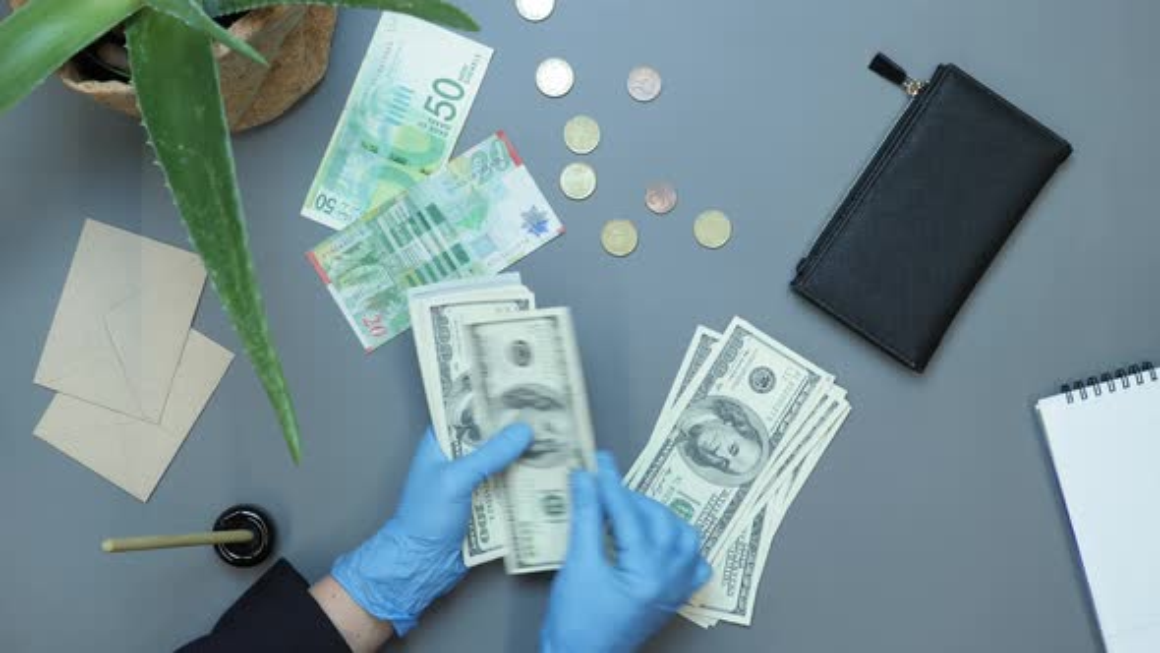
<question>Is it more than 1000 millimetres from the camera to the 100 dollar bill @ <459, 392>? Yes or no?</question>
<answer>No.</answer>
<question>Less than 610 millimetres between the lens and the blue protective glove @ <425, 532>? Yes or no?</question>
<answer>No.</answer>
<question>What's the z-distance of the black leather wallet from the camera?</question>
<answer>881 millimetres.</answer>
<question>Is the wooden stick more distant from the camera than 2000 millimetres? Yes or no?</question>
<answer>No.</answer>
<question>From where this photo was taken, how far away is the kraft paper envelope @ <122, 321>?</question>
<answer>870 millimetres.</answer>
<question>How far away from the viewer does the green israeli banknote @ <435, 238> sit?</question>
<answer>880 millimetres.</answer>
